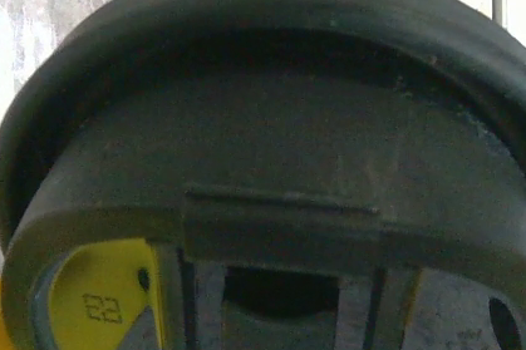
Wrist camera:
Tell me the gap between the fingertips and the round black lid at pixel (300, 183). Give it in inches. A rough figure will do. 2 in
